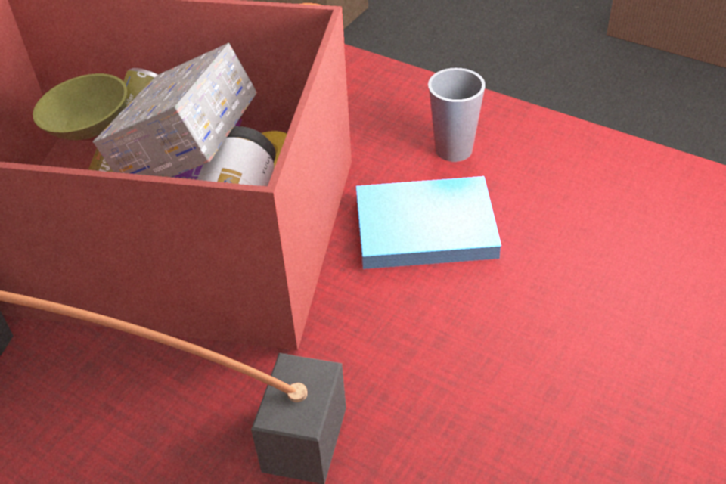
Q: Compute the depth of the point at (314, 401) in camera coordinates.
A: The depth is 30.1 inches.
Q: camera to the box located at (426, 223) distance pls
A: Close to 39.0 inches.
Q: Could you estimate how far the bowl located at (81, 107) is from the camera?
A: The depth is 38.0 inches.
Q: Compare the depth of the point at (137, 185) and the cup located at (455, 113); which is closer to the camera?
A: Pretty sure it's the point at (137, 185).
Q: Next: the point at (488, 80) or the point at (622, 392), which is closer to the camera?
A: Going with the point at (622, 392).
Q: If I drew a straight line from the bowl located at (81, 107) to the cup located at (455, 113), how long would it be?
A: About 16.8 inches.
